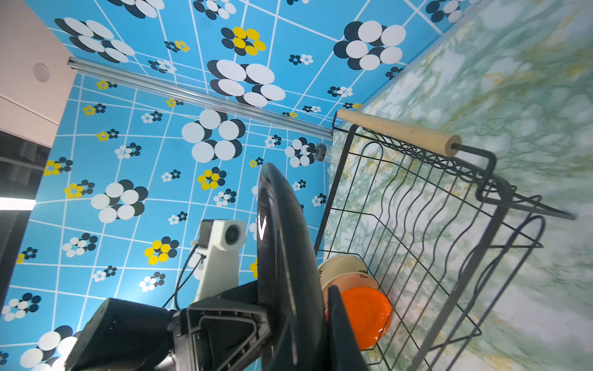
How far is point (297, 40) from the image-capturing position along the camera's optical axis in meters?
0.53

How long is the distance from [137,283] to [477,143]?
1.00 meters

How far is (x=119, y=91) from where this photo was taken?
0.73 metres

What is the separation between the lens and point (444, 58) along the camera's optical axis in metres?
0.43

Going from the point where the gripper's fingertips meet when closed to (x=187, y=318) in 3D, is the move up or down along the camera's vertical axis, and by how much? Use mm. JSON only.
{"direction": "down", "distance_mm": 66}

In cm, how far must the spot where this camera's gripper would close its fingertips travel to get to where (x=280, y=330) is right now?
9.3

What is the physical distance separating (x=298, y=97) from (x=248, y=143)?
0.920 ft

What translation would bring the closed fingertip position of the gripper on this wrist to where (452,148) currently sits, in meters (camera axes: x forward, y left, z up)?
(0.079, -0.117, 0.076)

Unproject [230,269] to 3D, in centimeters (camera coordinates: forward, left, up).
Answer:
(24.5, 9.8, -9.9)

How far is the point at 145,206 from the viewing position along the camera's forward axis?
2.363ft

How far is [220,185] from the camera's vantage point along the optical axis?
811mm

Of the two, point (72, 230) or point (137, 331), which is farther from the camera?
point (72, 230)

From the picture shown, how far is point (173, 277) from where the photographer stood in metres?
0.72

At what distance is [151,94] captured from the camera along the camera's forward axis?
76.5 centimetres

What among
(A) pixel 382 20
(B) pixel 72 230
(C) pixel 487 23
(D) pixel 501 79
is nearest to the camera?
(D) pixel 501 79

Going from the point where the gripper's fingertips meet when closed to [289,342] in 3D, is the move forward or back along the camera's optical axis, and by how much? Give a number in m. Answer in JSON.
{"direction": "back", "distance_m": 0.029}

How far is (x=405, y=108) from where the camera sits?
0.52 metres

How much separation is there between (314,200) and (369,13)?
663mm

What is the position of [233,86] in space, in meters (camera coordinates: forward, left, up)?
(0.745, 0.289, 0.320)

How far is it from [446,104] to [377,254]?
0.35 metres

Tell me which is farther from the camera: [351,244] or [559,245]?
[351,244]

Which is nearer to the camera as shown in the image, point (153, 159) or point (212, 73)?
point (212, 73)

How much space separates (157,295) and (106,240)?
23.5 centimetres

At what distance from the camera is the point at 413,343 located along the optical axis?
0.40 meters

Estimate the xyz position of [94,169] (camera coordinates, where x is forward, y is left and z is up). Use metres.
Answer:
(0.684, 0.725, 0.034)

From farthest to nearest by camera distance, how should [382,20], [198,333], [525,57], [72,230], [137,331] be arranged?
[72,230], [382,20], [525,57], [137,331], [198,333]

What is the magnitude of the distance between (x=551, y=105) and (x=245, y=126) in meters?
0.86
